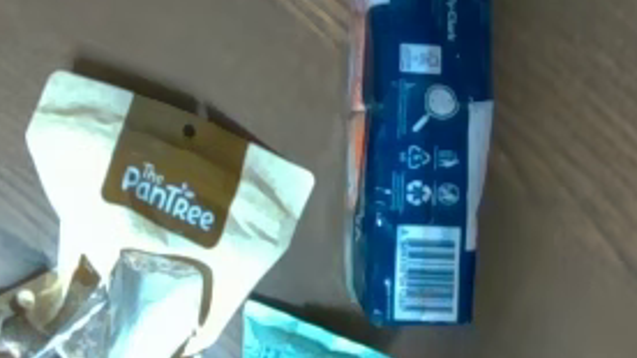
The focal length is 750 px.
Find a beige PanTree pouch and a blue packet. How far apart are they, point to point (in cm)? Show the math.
Beige PanTree pouch: pixel (178, 202), depth ≈ 38.7 cm
Blue packet: pixel (421, 33), depth ≈ 36.7 cm
Offset across the image ≈ 14.7 cm
Depth offset = 38.7 - 36.7 = 2.0 cm
Total distance = √(offset across the image² + depth offset²) = √(14.7² + 2.0²) = 14.8 cm
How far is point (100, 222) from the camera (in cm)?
37.2
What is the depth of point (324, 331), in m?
0.410
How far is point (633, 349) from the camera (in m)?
0.444
